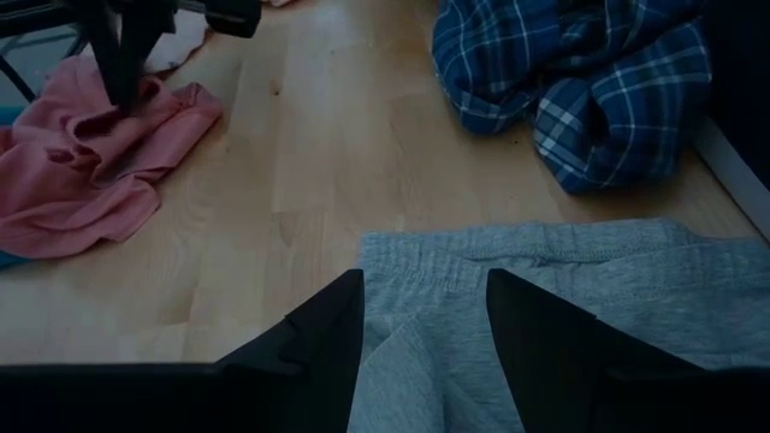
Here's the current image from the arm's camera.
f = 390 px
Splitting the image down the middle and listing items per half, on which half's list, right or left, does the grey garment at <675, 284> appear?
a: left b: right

b

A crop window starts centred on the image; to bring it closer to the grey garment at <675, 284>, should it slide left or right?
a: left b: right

b

